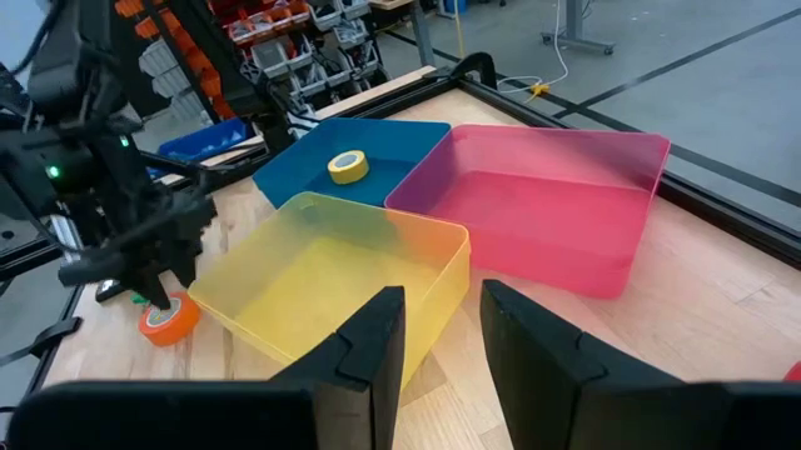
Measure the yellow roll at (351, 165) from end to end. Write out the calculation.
True size ≈ 5.7 cm
Opposite edges: (330, 173), (366, 161)
Apparent size = √((366 − 330)² + (173 − 161)²) = 38 px
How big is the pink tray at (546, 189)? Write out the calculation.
True size ≈ 25.2 cm
Opposite edges: (422, 162), (644, 221)
Apparent size = √((644 − 422)² + (221 − 162)²) = 230 px
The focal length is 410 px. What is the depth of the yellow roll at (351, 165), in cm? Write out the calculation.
Depth = focal length × true size / apparent size = 410 × 5.7 / 38 = 61.5 cm
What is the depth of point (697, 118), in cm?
201.0
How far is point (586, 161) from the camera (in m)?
0.473
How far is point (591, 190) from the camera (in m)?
0.477
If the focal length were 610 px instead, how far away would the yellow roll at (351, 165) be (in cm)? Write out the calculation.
Depth = focal length × true size / apparent size = 610 × 5.7 / 38 = 91.5 cm
